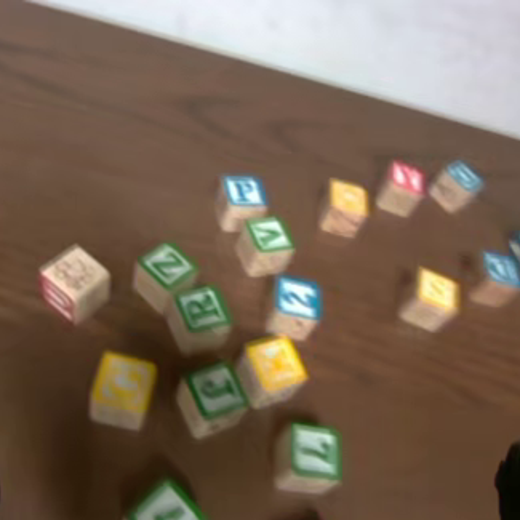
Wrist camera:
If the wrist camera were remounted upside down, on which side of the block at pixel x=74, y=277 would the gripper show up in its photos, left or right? left
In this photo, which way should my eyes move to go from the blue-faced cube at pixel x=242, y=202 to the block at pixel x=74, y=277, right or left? left
